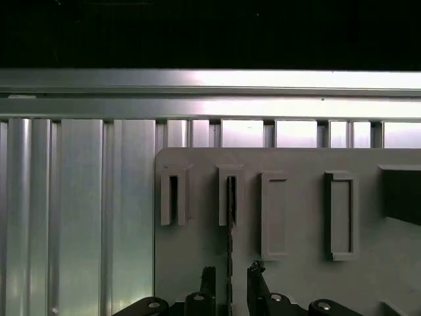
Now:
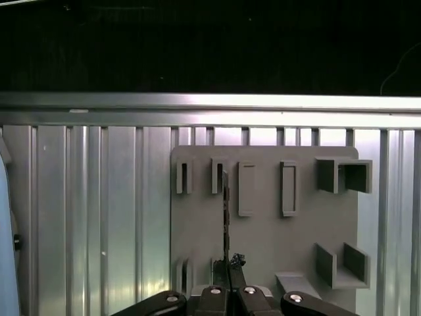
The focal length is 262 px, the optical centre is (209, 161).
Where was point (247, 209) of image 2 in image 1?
[275, 249]
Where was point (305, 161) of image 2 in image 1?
[364, 172]
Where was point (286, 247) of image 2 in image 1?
hidden
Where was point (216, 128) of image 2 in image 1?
[224, 121]
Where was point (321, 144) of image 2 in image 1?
[386, 146]
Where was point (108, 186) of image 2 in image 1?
[61, 209]
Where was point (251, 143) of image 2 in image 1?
[279, 144]
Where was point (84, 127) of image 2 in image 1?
[26, 120]
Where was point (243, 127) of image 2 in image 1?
[265, 120]
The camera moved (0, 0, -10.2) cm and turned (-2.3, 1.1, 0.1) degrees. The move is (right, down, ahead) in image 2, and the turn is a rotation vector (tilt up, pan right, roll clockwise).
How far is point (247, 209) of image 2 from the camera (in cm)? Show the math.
In image 1: (275, 249)
Lens distortion: small
Without the rotation = (275, 249) rotated by (2.3, -1.1, -0.1) degrees = (269, 237)
Parallax in y = 237 - 209 = 28 px
Pixels from centre = 237 - 161 = 76 px
Depth = (focal length × move down - pixels from centre × move ahead) / parallax = (262 × 0 - 76 × (-10.2)) / 28 = (0 - (-775.2)) / 28 = 775.2 / 28 = 27.7 cm
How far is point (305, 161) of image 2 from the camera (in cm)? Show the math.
In image 1: (364, 172)
Lens distortion: small
Without the rotation = (364, 172) rotated by (2.3, -1.1, -0.1) degrees = (357, 161)
Parallax in x = 357 - 305 = 52 px
Pixels from centre = 357 - 209 = 148 px
Depth = (focal length × move right - pixels from centre × move ahead) / parallax = (262 × 0 - 148 × (-10.2)) / 52 = (0 - (-1509.6)) / 52 = 1509.6 / 52 = 29.0 cm
